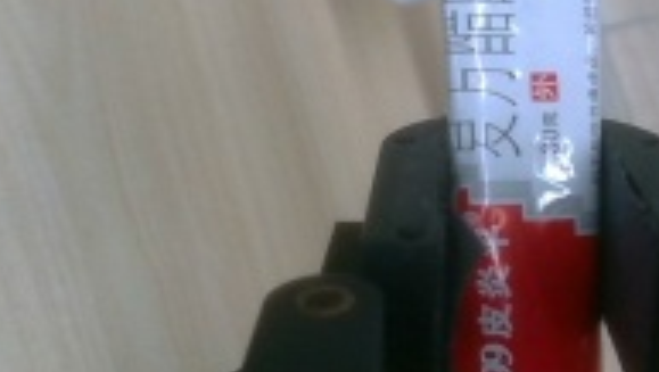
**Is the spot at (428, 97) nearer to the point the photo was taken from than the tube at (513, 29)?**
no

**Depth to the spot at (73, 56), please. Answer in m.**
0.268 m

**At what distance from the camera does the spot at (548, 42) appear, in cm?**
8.4 cm

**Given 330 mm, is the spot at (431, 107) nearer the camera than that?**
yes

